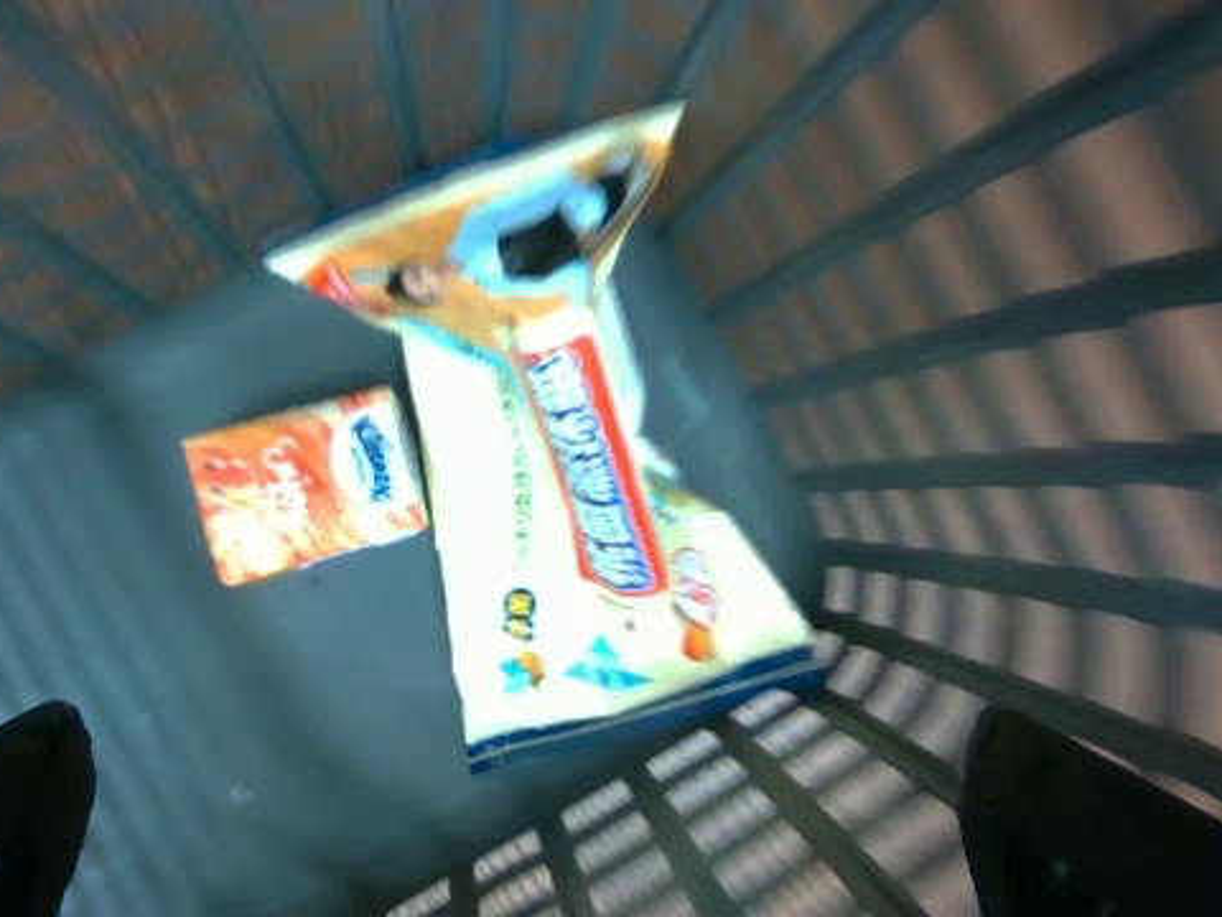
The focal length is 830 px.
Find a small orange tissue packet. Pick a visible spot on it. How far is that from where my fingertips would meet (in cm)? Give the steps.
Where the fingertips would meet: pixel (506, 754), depth ≈ 9.5 cm
Small orange tissue packet: pixel (299, 472), depth ≈ 28.7 cm
Forward = object depth - fingertip depth = 28.7 - 9.5 = 19.2 cm
Right of the fingertips ≈ -7.4 cm
Down from the fingertips ≈ -3.0 cm
Distance = sqrt(forward^2 + right^2 + down^2) = sqrt(19.2^2 + (-7.4)^2 + (-3.0)^2) = 20.8 cm
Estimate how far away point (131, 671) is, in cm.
30.9
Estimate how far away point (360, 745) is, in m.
0.314
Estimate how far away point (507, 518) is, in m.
0.291
